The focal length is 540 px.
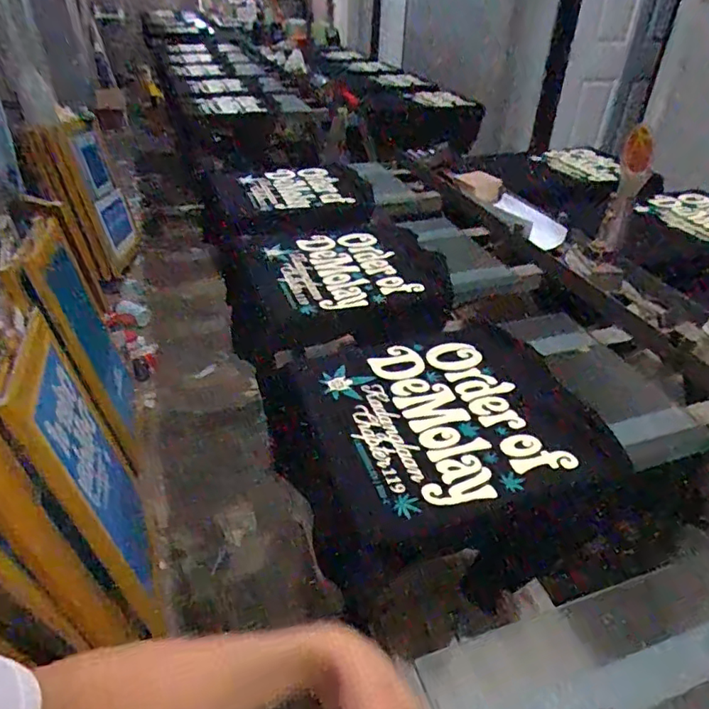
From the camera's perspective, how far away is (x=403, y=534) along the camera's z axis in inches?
29.59

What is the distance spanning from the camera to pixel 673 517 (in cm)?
74.4

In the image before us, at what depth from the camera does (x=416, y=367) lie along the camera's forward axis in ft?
3.305

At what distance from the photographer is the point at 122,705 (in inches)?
15.63

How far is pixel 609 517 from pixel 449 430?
0.257 metres

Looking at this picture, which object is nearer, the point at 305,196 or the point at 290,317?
the point at 290,317

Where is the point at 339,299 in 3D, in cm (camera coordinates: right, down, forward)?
(-3.4, -12.7, 124.5)

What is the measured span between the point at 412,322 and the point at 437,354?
11.49 inches

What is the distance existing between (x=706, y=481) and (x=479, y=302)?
26.57 inches

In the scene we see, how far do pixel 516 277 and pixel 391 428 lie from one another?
659mm

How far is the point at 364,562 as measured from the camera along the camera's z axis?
747mm

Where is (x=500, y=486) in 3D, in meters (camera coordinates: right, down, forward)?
(0.210, 0.190, 0.775)

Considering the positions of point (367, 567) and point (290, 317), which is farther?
point (290, 317)

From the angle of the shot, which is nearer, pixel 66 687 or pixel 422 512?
pixel 66 687

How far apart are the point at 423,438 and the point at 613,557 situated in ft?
1.006

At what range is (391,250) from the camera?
1.449 meters

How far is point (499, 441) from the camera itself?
85.3 centimetres

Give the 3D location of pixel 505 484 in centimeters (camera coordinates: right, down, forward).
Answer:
(21.8, 18.8, 77.7)

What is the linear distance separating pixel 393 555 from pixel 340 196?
1317 millimetres

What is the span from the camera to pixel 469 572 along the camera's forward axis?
745 millimetres

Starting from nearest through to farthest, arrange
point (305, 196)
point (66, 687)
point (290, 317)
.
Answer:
1. point (66, 687)
2. point (290, 317)
3. point (305, 196)

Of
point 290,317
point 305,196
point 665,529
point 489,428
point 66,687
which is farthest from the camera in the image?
point 305,196

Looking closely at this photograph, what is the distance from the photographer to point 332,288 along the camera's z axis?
1.274 metres
